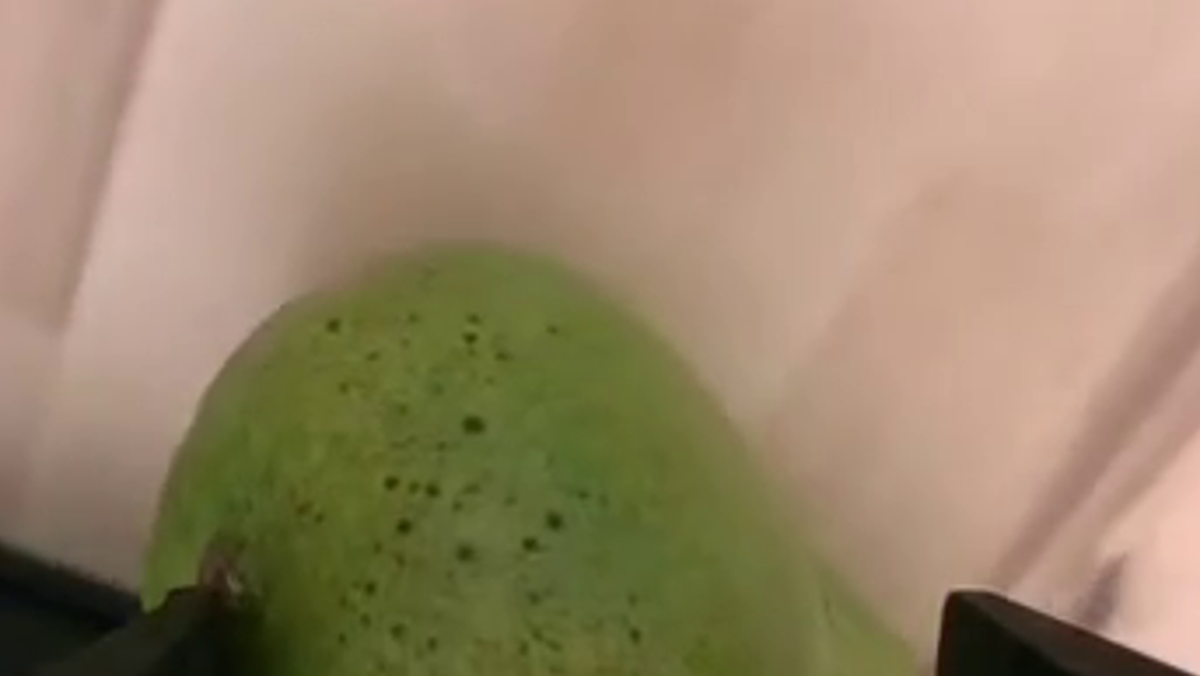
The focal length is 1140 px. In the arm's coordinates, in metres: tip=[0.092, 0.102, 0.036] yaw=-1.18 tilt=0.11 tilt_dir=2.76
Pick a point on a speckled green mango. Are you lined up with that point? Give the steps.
Speckled green mango: pixel (505, 642)
Going straight down, the gripper lands at: (602, 628)
Gap right in the image ~ -0.008 m
Gap up in the image ~ 0.006 m
Image right, in the arm's axes = (cos(yaw), sin(yaw)) = (cos(-1.18), sin(-1.18)) = (0.381, -0.925)
Image up, in the arm's axes = (-sin(yaw), cos(yaw)) = (0.925, 0.381)
Move = gap right * image right + gap up * image up = -0.008 * (0.381, -0.925) + 0.006 * (0.925, 0.381) = (0.003, 0.010) m
New position = tip + move = (0.092, 0.102) + (0.003, 0.010) = (0.095, 0.112) m
Length of the move = sqrt(0.003**2 + 0.010**2) = 0.010 m
Lined up (within 0.02 m)? 0.010 < 0.02, so yes
